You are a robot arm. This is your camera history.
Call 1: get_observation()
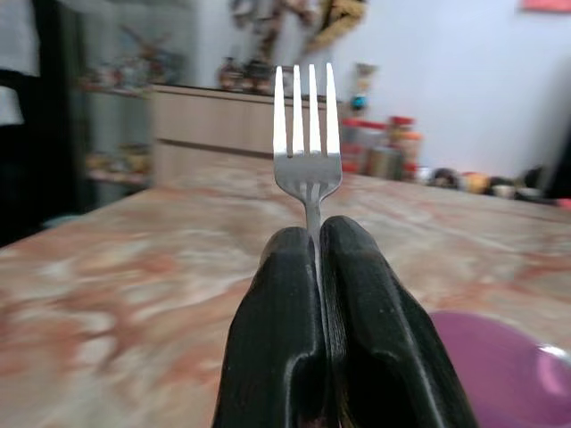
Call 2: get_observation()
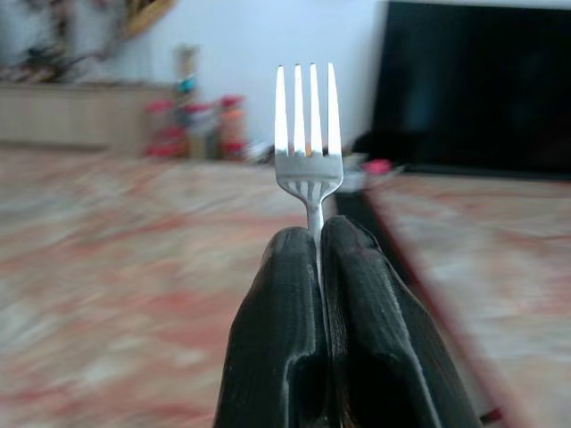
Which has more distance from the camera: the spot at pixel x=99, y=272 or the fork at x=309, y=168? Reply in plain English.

The spot at pixel x=99, y=272 is farther.

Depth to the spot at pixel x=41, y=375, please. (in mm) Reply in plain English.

Close to 268 mm.

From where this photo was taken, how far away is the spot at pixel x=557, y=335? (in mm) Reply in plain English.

I'd estimate 337 mm.

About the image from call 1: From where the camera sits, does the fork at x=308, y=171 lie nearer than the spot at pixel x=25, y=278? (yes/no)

yes

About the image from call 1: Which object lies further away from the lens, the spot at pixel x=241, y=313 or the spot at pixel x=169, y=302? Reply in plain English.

the spot at pixel x=169, y=302

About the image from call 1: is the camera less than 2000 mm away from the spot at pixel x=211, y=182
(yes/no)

yes

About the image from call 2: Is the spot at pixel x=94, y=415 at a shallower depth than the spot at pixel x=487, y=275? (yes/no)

yes

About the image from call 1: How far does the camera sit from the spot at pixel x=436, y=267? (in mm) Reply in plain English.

It's 473 mm away.

